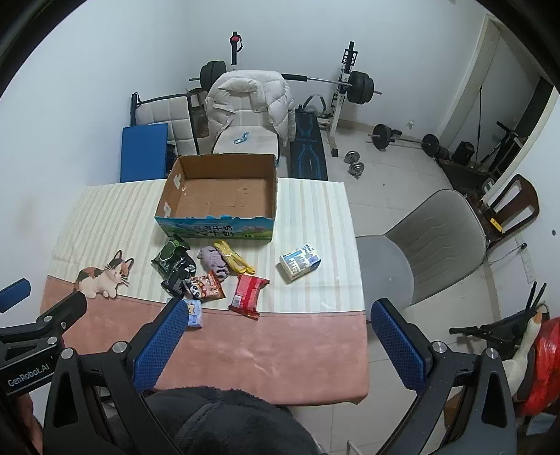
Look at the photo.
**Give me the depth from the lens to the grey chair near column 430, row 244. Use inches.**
around 32.7 inches

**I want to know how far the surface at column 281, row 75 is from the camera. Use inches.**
around 49.4 inches

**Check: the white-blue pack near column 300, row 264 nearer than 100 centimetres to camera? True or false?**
true

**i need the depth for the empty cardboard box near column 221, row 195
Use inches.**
around 29.8 inches

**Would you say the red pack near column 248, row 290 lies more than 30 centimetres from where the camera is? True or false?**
true

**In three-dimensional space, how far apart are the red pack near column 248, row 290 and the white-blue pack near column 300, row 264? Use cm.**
around 16.5 centimetres

